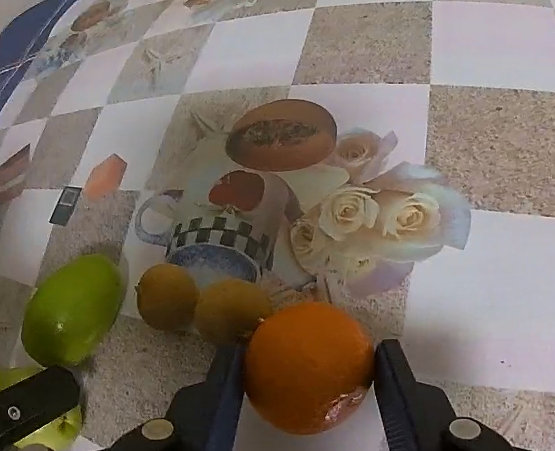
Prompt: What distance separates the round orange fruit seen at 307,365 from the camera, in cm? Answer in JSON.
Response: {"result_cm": 10.5}

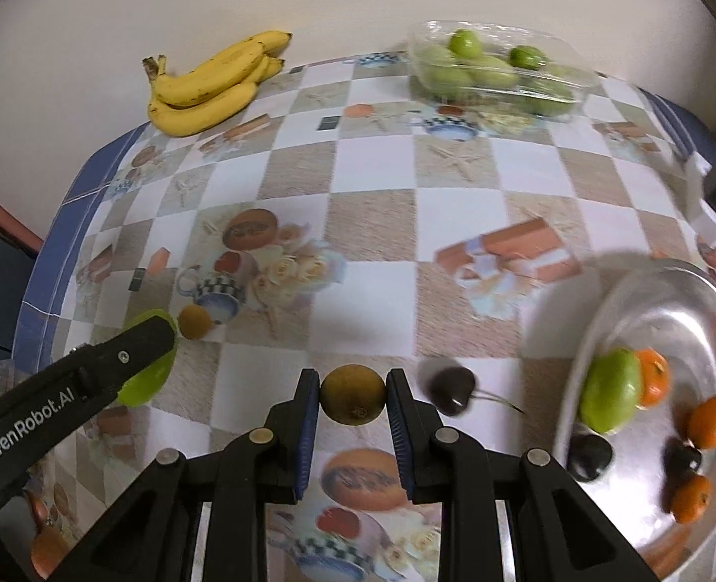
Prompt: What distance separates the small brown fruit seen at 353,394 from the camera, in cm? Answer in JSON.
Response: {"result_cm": 11.3}

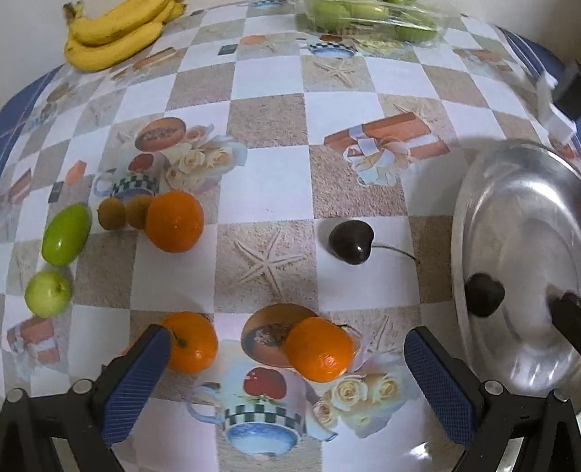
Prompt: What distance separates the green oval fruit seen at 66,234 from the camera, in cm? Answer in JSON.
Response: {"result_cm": 17.1}

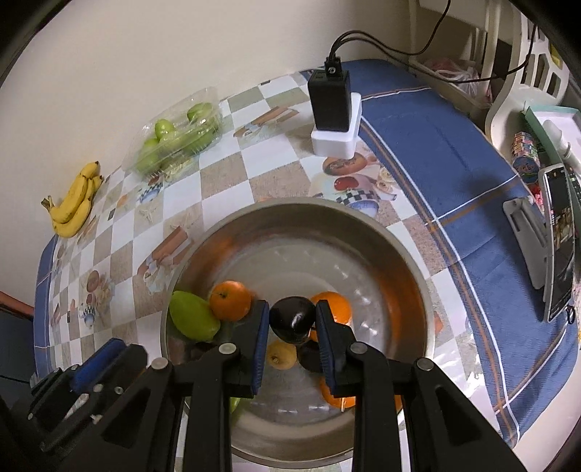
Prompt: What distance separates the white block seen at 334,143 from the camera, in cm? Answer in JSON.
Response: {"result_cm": 22.3}

